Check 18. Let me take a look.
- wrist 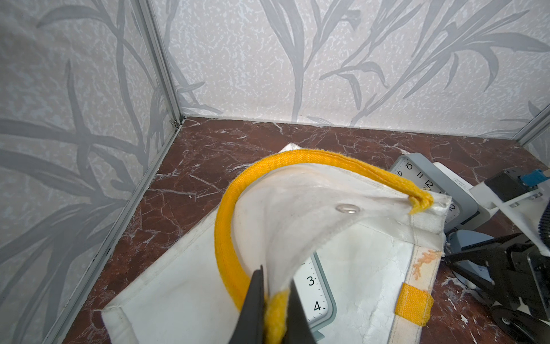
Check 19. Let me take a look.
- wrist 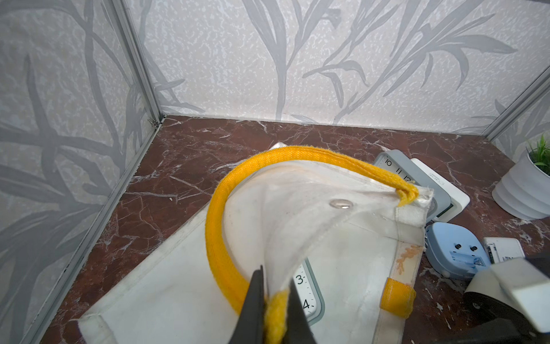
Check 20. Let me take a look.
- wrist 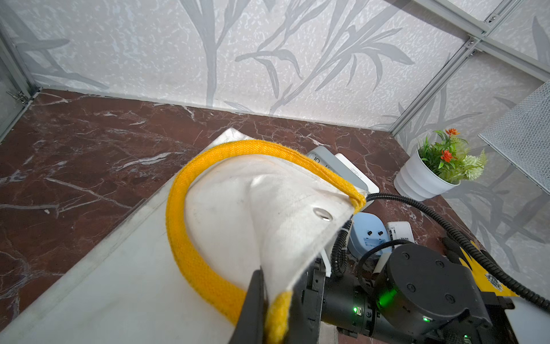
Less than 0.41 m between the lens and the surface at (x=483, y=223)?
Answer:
no
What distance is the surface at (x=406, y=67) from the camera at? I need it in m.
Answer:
0.674
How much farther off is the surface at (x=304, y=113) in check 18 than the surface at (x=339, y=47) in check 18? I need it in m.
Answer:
0.131
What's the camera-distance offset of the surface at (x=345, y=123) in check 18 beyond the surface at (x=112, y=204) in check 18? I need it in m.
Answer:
0.260
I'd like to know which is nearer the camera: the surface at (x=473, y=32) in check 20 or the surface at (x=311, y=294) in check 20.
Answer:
surface at (x=311, y=294) in check 20
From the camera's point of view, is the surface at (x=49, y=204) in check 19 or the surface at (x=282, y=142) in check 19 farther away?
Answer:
surface at (x=282, y=142) in check 19
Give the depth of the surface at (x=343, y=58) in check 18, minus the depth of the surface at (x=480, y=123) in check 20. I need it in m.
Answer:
-0.107
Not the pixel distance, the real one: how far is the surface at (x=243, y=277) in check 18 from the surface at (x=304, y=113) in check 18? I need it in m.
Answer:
0.600
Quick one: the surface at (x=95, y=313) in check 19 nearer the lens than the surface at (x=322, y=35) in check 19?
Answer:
yes
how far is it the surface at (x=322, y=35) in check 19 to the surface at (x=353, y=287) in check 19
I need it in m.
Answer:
0.540
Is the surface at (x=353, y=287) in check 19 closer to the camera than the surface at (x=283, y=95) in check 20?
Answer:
yes
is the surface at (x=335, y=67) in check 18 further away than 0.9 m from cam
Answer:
no
